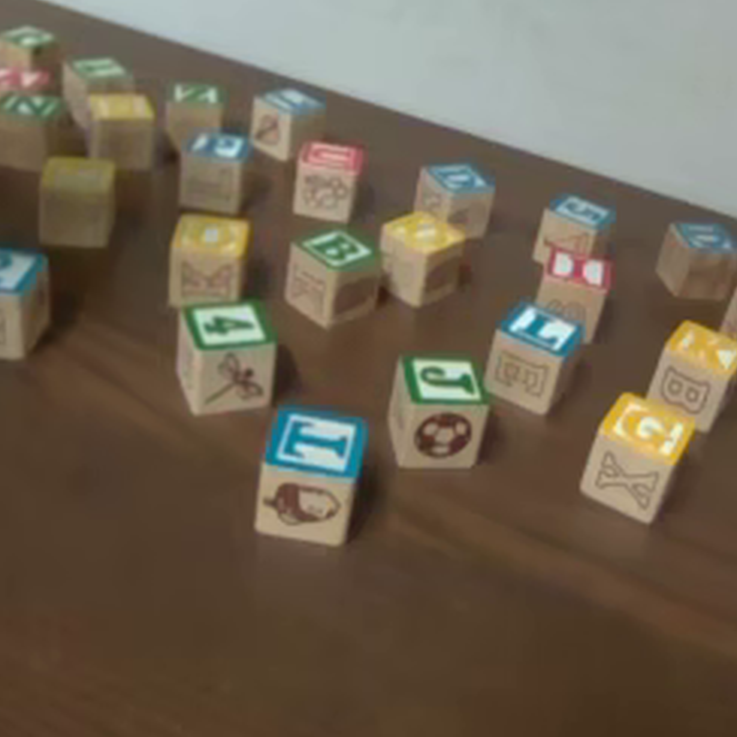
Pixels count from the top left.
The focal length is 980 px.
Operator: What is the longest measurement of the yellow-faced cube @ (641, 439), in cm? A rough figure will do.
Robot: 4
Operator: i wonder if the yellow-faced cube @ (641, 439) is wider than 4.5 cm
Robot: No.
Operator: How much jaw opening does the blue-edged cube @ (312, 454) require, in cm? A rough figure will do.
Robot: 3
